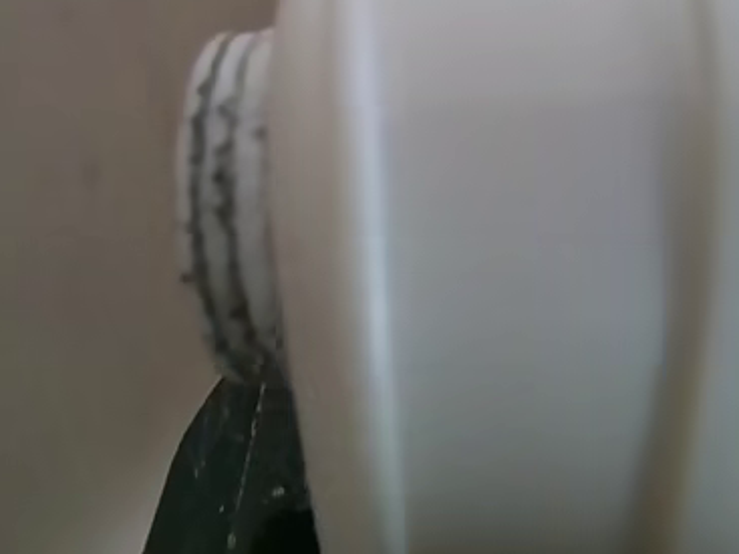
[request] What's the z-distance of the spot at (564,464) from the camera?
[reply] 54 mm
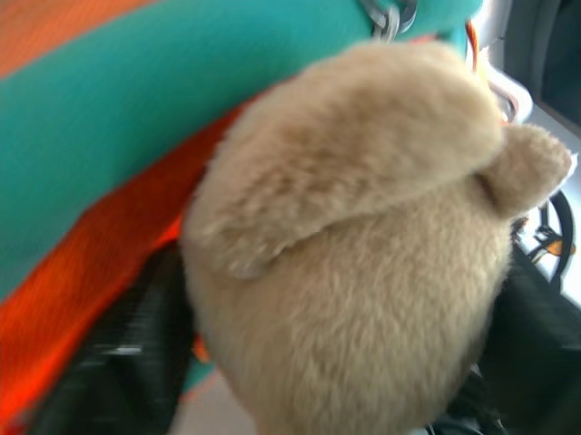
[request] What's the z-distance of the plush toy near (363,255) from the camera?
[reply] 59 mm
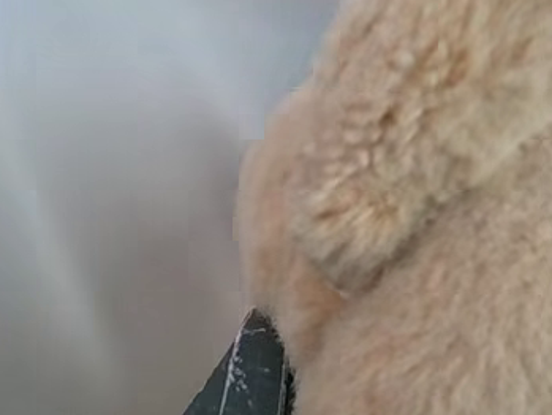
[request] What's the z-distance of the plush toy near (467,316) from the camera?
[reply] 57 mm
